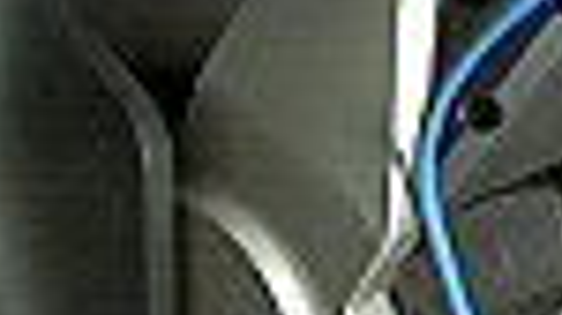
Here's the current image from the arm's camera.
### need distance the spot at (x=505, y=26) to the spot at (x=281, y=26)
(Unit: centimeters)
5.2

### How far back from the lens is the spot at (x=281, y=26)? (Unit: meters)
0.177

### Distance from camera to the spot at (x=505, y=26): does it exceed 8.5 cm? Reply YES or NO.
YES

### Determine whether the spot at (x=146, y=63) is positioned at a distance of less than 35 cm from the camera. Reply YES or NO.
YES

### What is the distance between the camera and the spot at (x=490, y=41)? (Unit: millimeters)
157

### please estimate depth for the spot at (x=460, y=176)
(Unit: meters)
0.169

